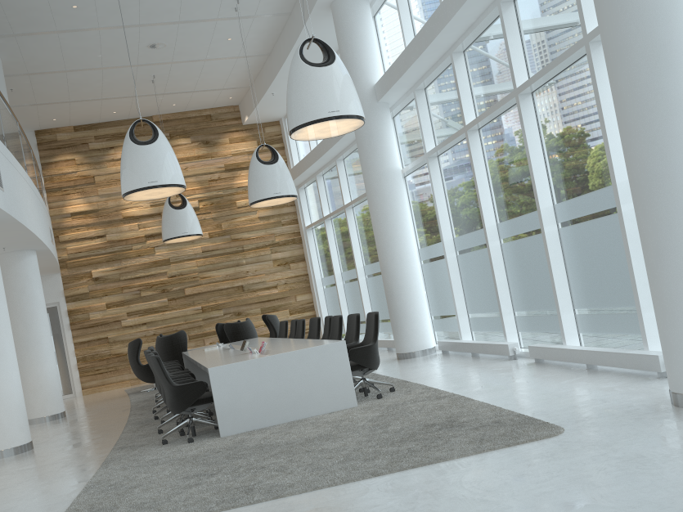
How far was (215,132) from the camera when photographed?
19.1 metres

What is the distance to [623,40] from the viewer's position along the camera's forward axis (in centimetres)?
513

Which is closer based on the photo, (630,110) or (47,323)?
(630,110)

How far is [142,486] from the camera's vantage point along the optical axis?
5713mm

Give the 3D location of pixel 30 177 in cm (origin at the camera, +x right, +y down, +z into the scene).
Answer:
(-555, -141, 1294)

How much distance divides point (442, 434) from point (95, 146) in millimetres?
15141

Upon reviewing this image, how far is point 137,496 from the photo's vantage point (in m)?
5.40

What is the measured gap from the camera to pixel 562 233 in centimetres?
832

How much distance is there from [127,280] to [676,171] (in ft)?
50.5

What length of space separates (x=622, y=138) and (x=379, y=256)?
7125 millimetres

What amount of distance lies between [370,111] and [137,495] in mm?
8220

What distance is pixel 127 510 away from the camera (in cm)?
499

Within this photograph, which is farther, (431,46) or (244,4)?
(244,4)

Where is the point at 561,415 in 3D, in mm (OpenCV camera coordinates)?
(1687, 1227, 5542)

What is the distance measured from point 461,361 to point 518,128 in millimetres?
3363

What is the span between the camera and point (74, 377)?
17.7 meters

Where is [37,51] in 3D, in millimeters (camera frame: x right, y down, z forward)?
(-5620, -3763, 13485)

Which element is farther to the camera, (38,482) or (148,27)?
(148,27)

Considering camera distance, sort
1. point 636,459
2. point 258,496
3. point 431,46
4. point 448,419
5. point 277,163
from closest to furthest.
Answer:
point 636,459, point 258,496, point 448,419, point 431,46, point 277,163

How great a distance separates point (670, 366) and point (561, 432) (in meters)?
0.94

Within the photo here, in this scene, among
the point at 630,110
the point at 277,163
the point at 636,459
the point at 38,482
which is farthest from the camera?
the point at 277,163

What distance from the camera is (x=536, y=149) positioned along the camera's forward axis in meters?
8.45

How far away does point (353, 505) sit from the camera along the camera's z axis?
4.16m
